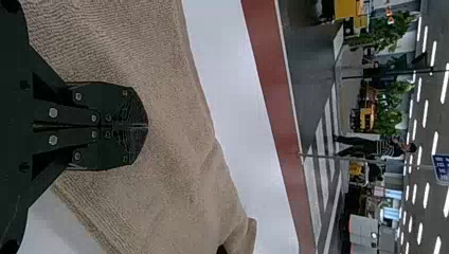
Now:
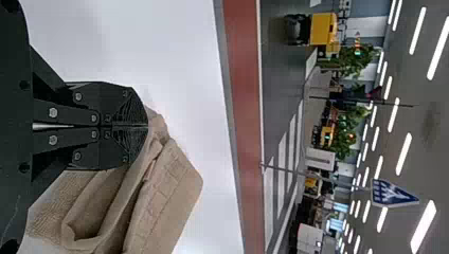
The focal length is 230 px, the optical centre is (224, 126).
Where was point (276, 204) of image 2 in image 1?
[321, 196]
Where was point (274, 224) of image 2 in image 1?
[322, 218]
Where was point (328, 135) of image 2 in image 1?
[369, 117]
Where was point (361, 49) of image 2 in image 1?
[395, 17]
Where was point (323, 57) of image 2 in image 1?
[351, 34]
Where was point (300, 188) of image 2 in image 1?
[345, 177]
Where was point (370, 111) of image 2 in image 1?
[414, 85]
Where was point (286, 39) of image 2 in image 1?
[308, 19]
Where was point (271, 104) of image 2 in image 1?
[302, 89]
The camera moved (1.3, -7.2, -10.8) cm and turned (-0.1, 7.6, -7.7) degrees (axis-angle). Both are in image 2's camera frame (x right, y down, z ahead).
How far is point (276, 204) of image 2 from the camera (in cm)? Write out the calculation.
Match in image 1: (321, 196)
Lens distortion: small
Without the rotation = (321, 196) rotated by (0.1, -7.6, 7.7) degrees = (277, 202)
Parallax in y = 202 - 204 = -2 px, too small to triangulate
Depth by eye ≈ 537.4 cm
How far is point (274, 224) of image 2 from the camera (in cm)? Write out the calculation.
Match in image 1: (322, 218)
Lens distortion: small
Without the rotation = (322, 218) rotated by (0.1, -7.6, 7.7) degrees = (275, 223)
Parallax in x = 275 - 274 = 1 px, too small to triangulate
Depth by eye ≈ 550.8 cm
